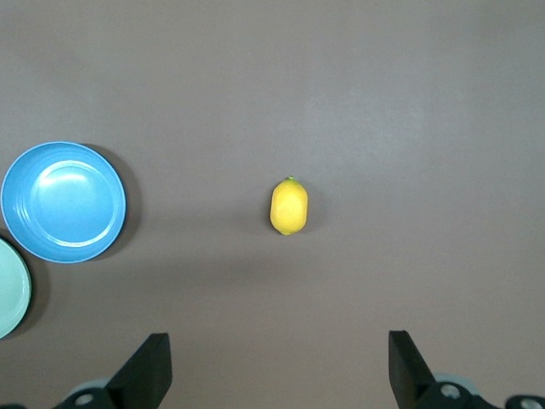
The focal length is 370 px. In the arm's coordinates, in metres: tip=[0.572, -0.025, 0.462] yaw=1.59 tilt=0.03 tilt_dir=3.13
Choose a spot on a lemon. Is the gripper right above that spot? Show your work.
Lemon: at (288, 202)
Where the gripper would land: (295, 218)
Offset right in the picture ≈ -0.009 m
Offset up in the picture ≈ 0.026 m
Picture right, in the arm's axes = (cos(yaw), sin(yaw)) = (cos(1.59), sin(1.59)) = (-0.019, 1.000)
Picture up, in the arm's axes = (-sin(yaw), cos(yaw)) = (-1.000, -0.019)
Move = offset right × picture right + offset up × picture up = -0.009 × (-0.019, 1.000) + 0.026 × (-1.000, -0.019) = (-0.026, -0.009) m
Goal = tip + move = (0.572, -0.025) + (-0.026, -0.009) = (0.546, -0.034) m
Distance to move = √((-0.026)² + (-0.009)²) = 0.028 m
Lined up (within 0.02 m)? 0.028 ≥ 0.02, so no
